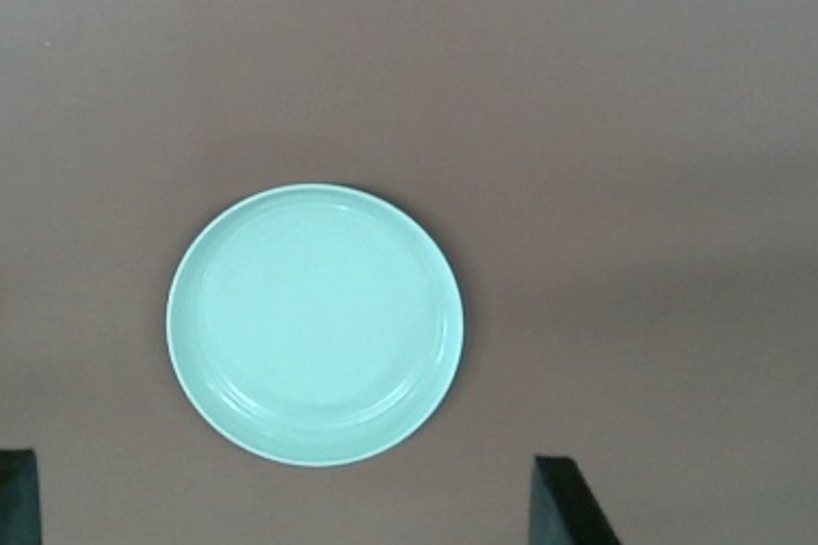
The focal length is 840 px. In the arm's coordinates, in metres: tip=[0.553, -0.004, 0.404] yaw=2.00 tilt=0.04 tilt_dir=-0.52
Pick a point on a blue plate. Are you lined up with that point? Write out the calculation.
Blue plate: pixel (314, 306)
Spot straight below the gripper: (346, 173)
Gap right in the image ≈ -0.023 m
Gap up in the image ≈ -0.091 m
Image right, in the arm's axes = (cos(yaw), sin(yaw)) = (cos(2.00), sin(2.00)) = (-0.416, 0.909)
Image up, in the arm's axes = (-sin(yaw), cos(yaw)) = (-0.909, -0.416)
Move = gap right × image right + gap up × image up = -0.023 × (-0.416, 0.909) + (-0.091) × (-0.909, -0.416) = (0.092, 0.017) m
Target = tip + move = (0.553, -0.004) + (0.092, 0.017) = (0.645, 0.013) m
Distance to move = √(0.092² + 0.017²) = 0.094 m
Lined up (within 0.02 m)? 0.094 ≥ 0.02, so no
